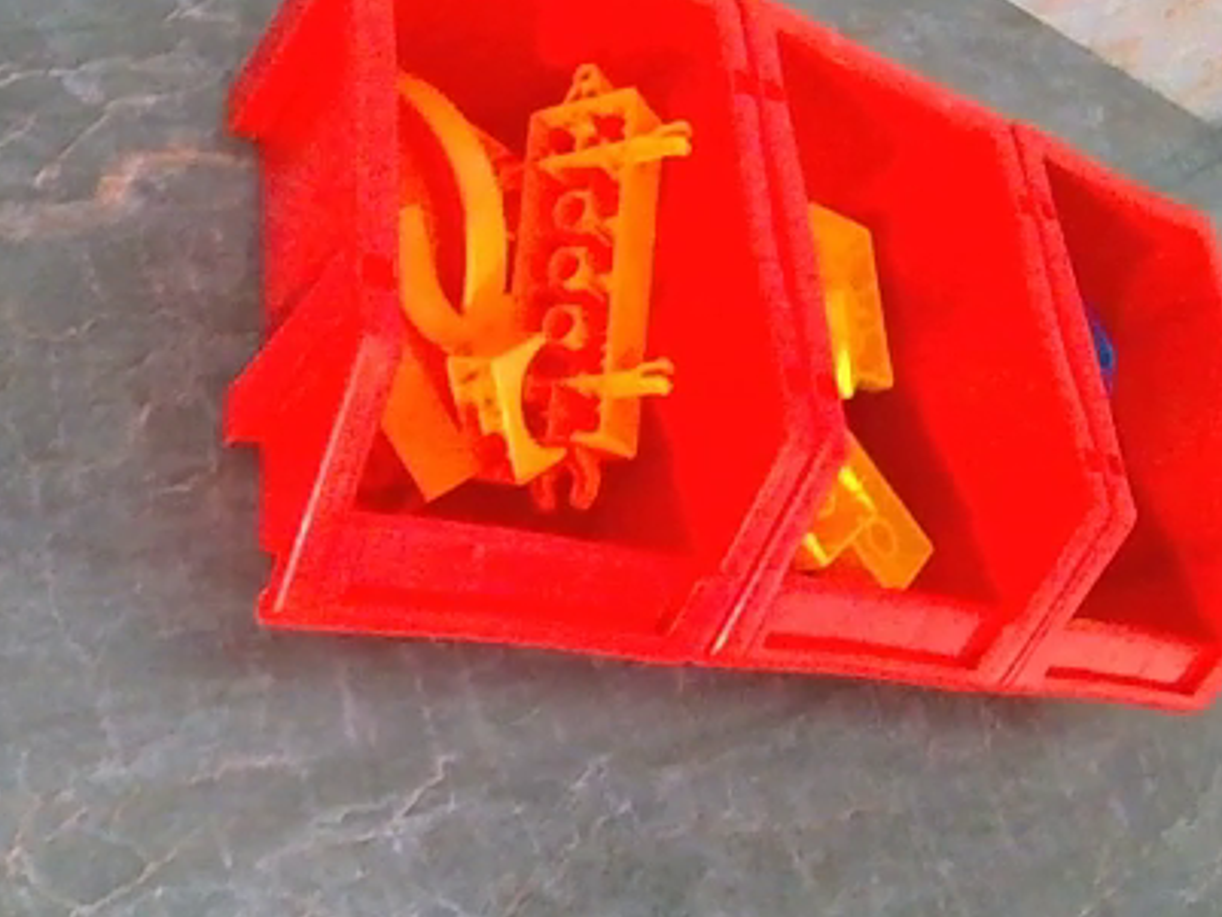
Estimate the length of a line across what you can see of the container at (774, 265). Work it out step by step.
True span ~ 18.2 cm
Edge pixels: (738, 664), (798, 15)
Span in the image = sqrt((798 - 738)**2 + (664 - 15)**2) = 652 px
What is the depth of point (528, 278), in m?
0.32
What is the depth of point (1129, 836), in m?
0.44
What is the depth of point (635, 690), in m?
0.34
